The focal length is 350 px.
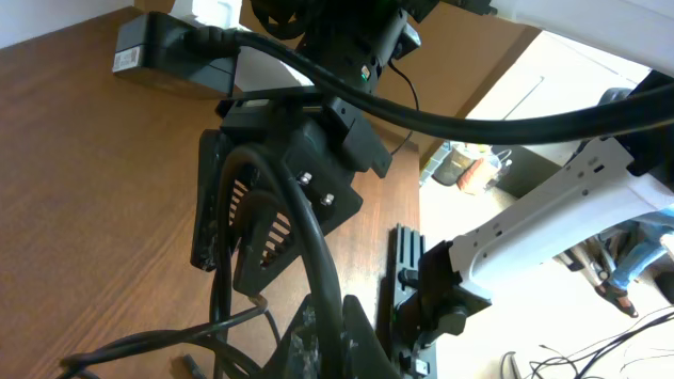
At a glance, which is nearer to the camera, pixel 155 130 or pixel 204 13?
pixel 204 13

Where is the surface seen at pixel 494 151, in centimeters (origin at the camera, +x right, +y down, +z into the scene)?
(111.7, -27.3, 244.9)

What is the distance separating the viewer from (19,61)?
57.2cm

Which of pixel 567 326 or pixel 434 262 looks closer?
pixel 434 262

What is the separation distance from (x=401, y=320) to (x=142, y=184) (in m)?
0.418

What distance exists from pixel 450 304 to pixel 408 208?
1.114ft

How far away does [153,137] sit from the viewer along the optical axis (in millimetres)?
573

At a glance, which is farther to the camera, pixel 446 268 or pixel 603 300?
pixel 603 300

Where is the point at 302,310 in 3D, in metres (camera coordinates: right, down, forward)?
(-0.008, 0.028, 0.081)

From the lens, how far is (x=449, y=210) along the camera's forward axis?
7.357ft

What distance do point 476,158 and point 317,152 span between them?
2354 mm

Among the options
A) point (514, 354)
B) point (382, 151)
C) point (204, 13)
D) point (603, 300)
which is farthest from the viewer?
point (603, 300)

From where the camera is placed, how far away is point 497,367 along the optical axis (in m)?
1.555

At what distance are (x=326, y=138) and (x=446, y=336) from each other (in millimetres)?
1638

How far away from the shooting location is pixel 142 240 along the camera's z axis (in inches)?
17.51

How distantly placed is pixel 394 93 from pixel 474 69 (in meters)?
0.185

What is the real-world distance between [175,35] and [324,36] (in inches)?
3.51

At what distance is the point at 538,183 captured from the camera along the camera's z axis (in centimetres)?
252.5

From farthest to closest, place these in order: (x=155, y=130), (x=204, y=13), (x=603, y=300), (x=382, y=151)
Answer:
(x=603, y=300) → (x=155, y=130) → (x=382, y=151) → (x=204, y=13)

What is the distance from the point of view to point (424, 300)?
1.358ft

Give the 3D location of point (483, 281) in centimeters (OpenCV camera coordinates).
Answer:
(15.9, 9.9, 37.3)

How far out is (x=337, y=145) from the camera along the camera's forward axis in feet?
0.569

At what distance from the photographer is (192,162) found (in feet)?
1.870
